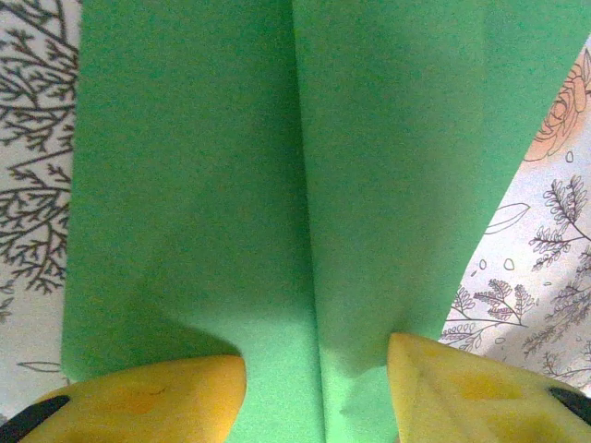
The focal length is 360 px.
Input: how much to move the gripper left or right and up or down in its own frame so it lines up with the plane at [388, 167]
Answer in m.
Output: You'd move 0.017m to the right and 0.049m up.
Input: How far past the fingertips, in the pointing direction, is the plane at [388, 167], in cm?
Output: 0.6cm in the pointing direction.
